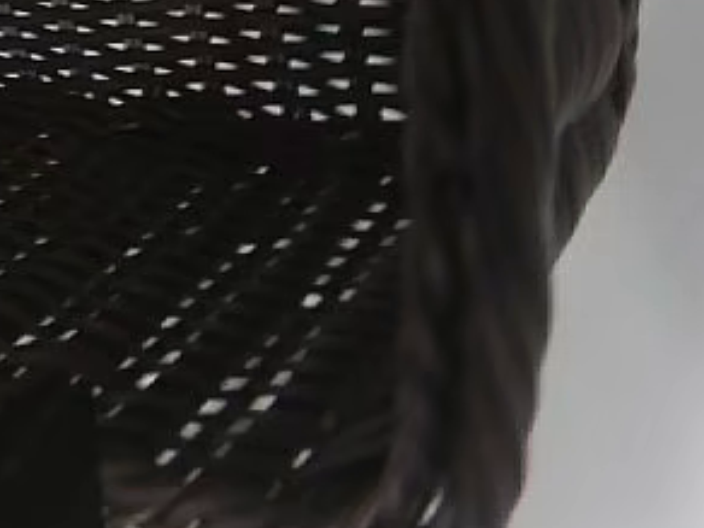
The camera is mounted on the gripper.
Q1. How far is the spot at pixel [649, 32] from where the picture was taken (centimetres)? Return JSON.
A1. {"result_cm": 30.5}

Q2. How far is the spot at pixel [550, 476] from where the picture was taken (centimetres)? Return JSON.
A2. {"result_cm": 32.0}

Q3. How far is the spot at pixel [47, 90] from where the picture was taken (centimetres)? Return JSON.
A3. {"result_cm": 37.2}

Q4. How far is the spot at pixel [18, 456] from where the picture was taken (centimetres)? Return JSON.
A4. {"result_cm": 10.5}

Q5. How far is the spot at pixel [642, 427] from where the picture was taken (centimetres)? Return JSON.
A5. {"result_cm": 30.8}

Q6. How far is the spot at pixel [591, 273] from where the picture was taken (centimetres)? Return JSON.
A6. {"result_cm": 31.4}

Q7. How far away from the viewer does the spot at pixel [640, 18] sit (centimetres)? Return JSON.
A7. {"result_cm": 30.5}

Q8. Distance between the spot at pixel [18, 456] and the spot at pixel [550, 476] please
I need it in centimetres. Return JSON.
A8. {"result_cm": 23.2}

